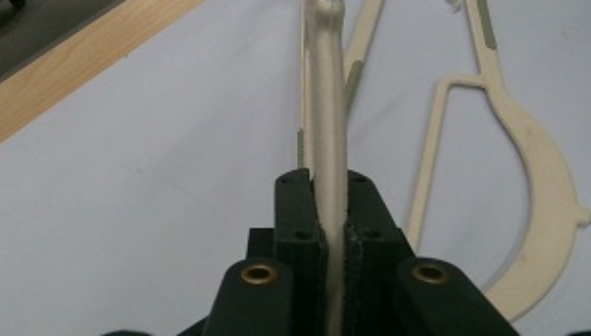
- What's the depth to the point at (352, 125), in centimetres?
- around 25 cm
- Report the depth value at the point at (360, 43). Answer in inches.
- around 11 in
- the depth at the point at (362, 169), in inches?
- around 9 in
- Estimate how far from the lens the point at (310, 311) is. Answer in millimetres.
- around 77 mm
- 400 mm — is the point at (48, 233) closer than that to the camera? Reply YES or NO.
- YES
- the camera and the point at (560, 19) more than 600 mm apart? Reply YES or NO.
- NO
